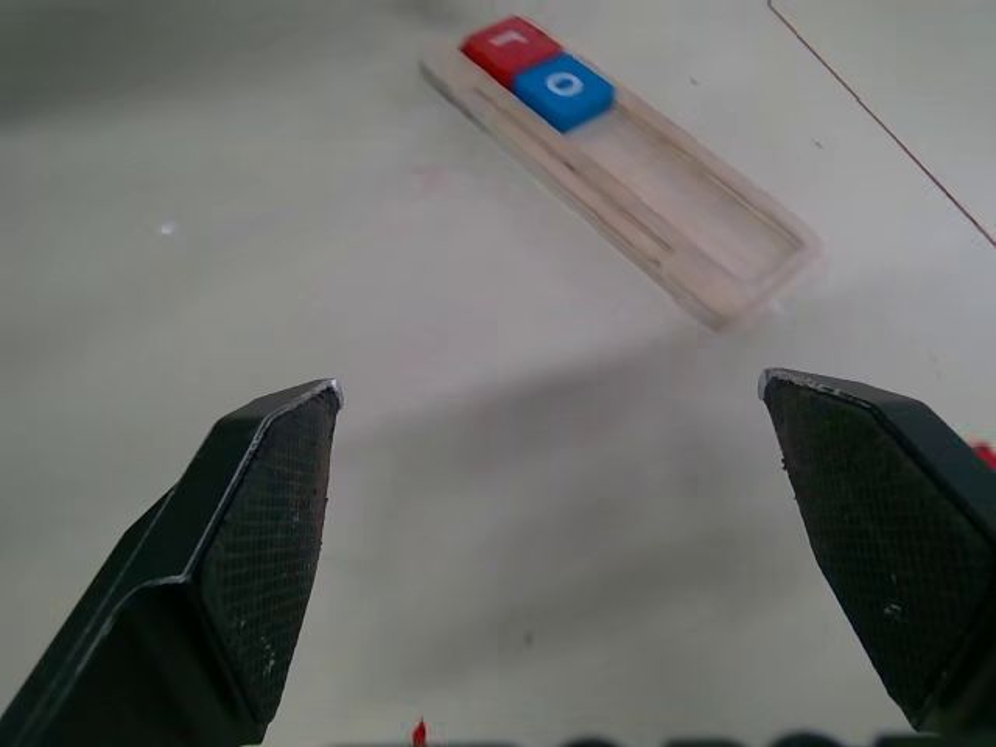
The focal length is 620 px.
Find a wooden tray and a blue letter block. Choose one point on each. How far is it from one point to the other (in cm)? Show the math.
Wooden tray: at (721, 245), depth ≈ 22.0 cm
Blue letter block: at (565, 92), depth ≈ 24.3 cm
Difference across the image ≈ 8.4 cm
Depth difference = 24.3 − 22.0 = 2.3 cm
Straight-line distance = √(difference across the image² + depth difference²) = √(8.4² + 2.3²) = 8.7 cm
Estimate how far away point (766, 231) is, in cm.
22.4
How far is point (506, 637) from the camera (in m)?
0.147
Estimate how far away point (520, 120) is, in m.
0.245
